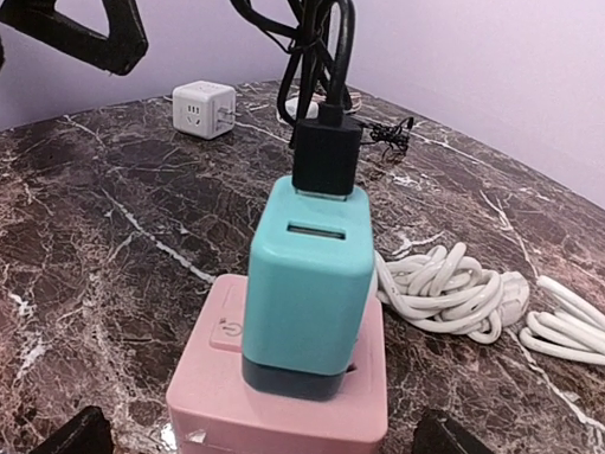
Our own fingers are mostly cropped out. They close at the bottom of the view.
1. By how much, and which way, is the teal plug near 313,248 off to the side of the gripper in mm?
9 mm to the right
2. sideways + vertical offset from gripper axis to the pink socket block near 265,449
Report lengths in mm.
0 mm to the right and 9 mm down
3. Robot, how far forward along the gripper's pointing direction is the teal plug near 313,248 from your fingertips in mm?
9 mm
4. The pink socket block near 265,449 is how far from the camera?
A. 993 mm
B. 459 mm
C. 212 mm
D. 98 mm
D
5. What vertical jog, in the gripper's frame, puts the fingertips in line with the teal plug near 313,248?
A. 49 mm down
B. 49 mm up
B
